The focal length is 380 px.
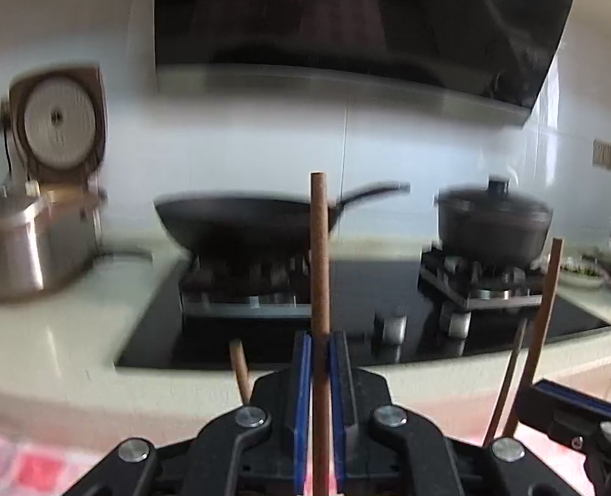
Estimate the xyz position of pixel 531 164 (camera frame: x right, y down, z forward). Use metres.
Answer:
(0.686, -0.259, 0.981)

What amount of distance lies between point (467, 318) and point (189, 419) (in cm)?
37.9

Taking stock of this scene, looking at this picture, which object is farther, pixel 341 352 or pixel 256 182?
pixel 256 182

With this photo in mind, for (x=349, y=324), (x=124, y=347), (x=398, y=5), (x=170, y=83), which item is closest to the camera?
(x=124, y=347)

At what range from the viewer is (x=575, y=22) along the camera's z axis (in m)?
0.869

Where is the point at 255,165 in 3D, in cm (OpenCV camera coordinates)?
(-11.9, -19.5, 87.8)

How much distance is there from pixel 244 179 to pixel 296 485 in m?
0.856

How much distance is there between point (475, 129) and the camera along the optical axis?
0.928 m

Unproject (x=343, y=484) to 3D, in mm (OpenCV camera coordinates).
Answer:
(7, 48, 66)

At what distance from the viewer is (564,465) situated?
1.113ft

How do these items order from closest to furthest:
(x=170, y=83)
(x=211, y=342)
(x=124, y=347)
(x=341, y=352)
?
1. (x=341, y=352)
2. (x=124, y=347)
3. (x=211, y=342)
4. (x=170, y=83)

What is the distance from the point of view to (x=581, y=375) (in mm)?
408

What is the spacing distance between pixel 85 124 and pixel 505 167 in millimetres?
1097

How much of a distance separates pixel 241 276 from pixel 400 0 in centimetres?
61.4

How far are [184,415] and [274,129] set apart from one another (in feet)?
2.269

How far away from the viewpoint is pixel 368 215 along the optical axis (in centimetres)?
95.0

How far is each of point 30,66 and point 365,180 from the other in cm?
96.2

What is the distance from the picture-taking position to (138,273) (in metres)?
0.710

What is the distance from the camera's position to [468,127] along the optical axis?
0.925 meters

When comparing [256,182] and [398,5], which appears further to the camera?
[256,182]

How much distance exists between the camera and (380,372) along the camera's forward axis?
0.425 meters

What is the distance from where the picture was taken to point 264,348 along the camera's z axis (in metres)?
0.467

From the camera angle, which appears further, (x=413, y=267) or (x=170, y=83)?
(x=413, y=267)
